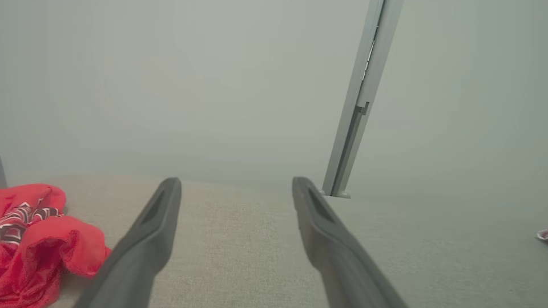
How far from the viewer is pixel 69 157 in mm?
723

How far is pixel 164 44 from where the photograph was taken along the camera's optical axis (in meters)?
0.65

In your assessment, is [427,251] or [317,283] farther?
[427,251]

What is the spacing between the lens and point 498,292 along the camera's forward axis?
0.33 m

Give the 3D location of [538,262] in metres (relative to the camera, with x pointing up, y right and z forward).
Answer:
(-0.151, 0.368, 0.406)

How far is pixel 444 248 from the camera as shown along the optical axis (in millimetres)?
396

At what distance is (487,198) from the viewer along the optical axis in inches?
33.91

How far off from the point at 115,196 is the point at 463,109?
82.9cm

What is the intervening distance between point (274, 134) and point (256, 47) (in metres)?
0.22

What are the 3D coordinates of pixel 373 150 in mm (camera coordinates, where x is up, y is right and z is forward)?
(10, 269, 796)

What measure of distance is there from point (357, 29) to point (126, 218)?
632mm

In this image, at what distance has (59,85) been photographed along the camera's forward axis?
65.5 centimetres

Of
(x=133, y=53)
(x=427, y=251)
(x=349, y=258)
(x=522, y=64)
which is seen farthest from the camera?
(x=522, y=64)

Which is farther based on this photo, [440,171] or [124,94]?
[440,171]

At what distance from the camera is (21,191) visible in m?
0.29

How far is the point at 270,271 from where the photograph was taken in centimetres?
29.1

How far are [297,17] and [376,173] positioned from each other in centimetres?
46.5

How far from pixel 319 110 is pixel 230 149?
9.95 inches

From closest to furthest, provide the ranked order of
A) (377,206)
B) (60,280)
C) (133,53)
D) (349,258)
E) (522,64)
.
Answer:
(349,258) → (60,280) → (377,206) → (133,53) → (522,64)

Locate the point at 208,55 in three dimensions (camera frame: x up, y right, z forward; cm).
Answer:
(23.7, -15.8, 66.6)

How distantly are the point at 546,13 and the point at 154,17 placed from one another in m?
0.91

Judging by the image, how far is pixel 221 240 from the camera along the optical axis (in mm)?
324
